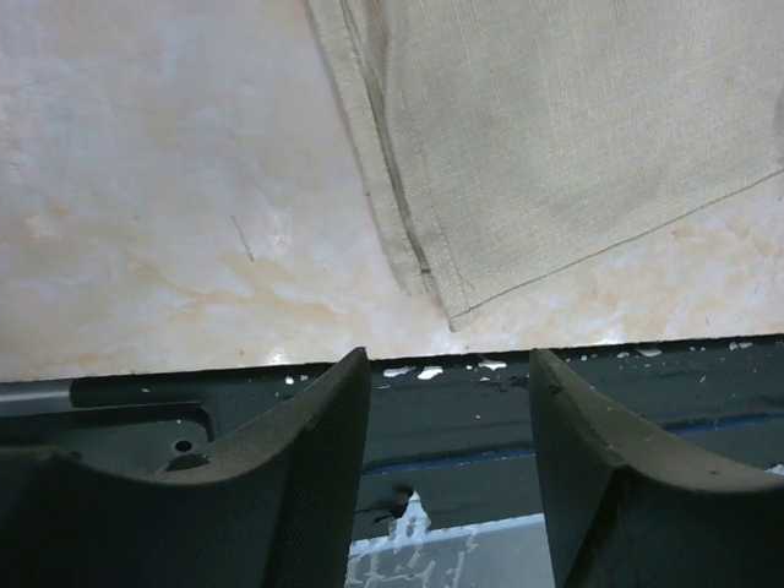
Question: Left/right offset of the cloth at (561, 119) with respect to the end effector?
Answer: Looks like 4.3 cm to the right.

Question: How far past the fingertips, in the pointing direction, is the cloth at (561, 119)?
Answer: It's 10.4 cm.

